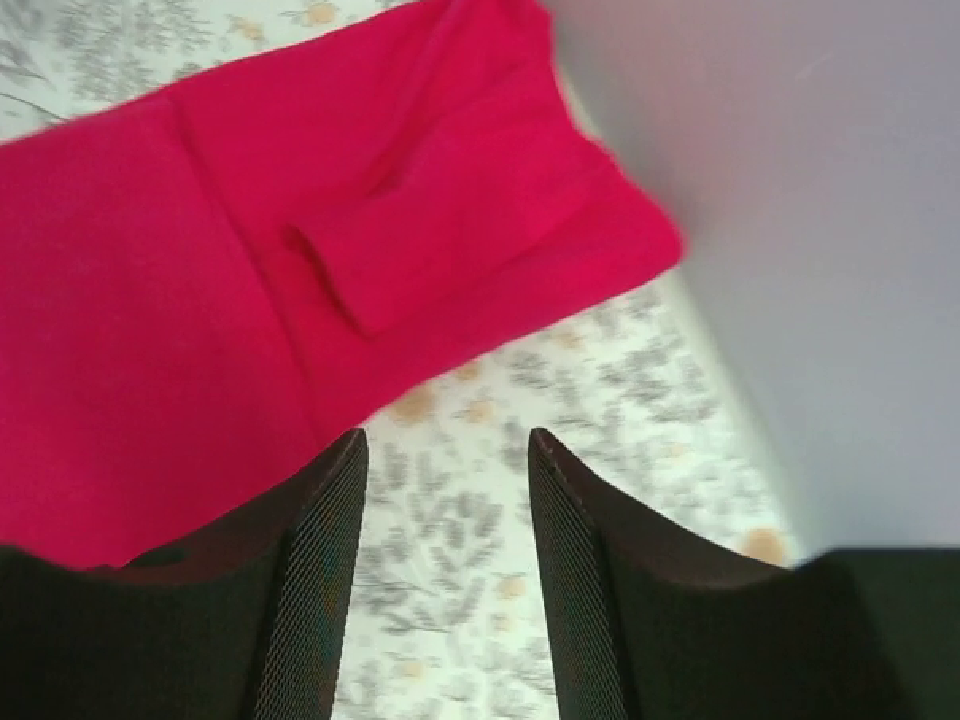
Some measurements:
claw tip to the floral cloth located at 445,655 distance: 227 mm.
